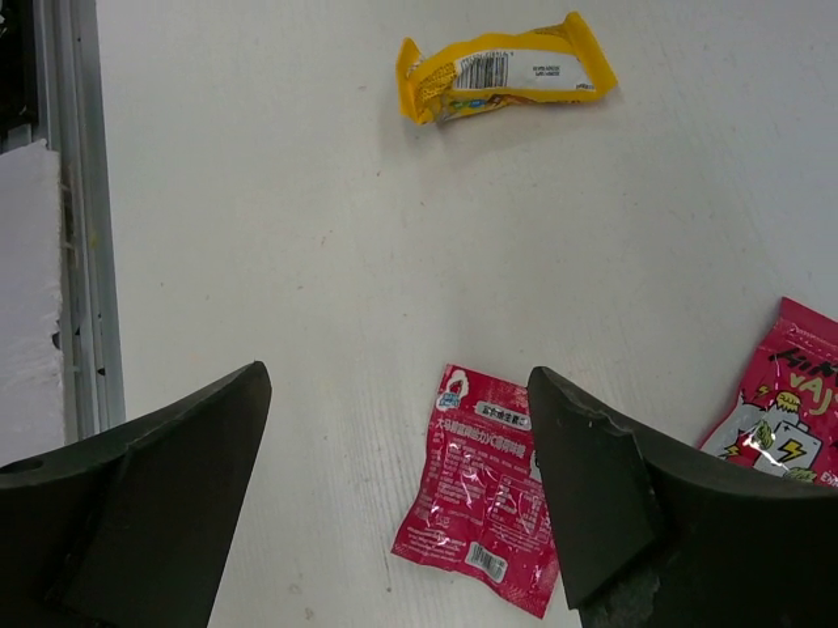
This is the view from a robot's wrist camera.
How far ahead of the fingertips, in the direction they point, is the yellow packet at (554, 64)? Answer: The yellow packet at (554, 64) is 21.6 centimetres ahead.
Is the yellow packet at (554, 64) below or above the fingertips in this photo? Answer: The yellow packet at (554, 64) appears above the fingertips in the photo.
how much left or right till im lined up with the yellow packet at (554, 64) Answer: Approximately 8.2 centimetres right.
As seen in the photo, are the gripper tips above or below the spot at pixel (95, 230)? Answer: The gripper tips appear below the spot at pixel (95, 230) in the photo.
